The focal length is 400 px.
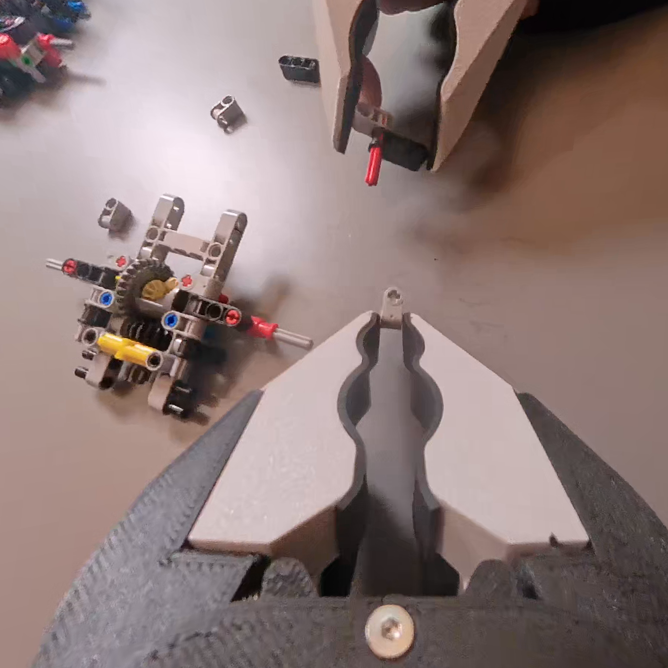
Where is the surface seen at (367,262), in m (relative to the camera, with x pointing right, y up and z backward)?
(0.016, 0.031, -0.180)

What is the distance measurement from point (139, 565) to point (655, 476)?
0.479ft

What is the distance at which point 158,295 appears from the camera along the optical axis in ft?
0.60

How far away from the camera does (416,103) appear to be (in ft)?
0.68

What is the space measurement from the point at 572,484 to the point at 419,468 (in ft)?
0.09

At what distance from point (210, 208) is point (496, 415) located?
18.1cm

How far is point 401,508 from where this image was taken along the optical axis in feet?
0.45

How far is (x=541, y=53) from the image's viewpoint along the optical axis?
0.647ft

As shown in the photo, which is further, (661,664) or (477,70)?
(477,70)

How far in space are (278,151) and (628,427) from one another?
0.664 ft

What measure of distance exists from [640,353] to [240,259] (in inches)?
6.79

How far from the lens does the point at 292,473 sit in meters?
0.08

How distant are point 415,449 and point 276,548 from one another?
0.09 metres

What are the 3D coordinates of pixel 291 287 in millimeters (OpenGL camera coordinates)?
(-17, 20, -186)

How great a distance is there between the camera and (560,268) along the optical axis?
0.503ft

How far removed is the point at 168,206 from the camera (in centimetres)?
18.8

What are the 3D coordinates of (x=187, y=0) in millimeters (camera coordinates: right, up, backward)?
(-91, 214, -290)

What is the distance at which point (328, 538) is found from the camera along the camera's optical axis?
0.223 ft

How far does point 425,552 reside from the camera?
12.8cm

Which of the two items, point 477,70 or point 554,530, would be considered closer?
point 554,530
